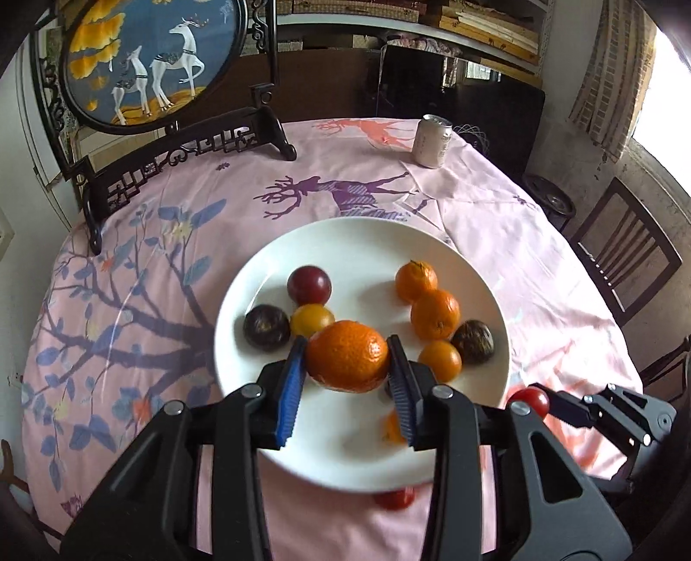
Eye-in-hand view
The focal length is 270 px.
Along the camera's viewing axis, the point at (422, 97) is 201.4 centimeters out.
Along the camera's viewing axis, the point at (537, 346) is 23.1 centimeters out.
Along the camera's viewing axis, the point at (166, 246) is 28.5 centimeters out.
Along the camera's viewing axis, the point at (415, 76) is 187.9 centimeters out.
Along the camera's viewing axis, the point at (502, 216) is 35.9 centimeters out.
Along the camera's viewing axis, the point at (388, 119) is 58.5 centimeters out.
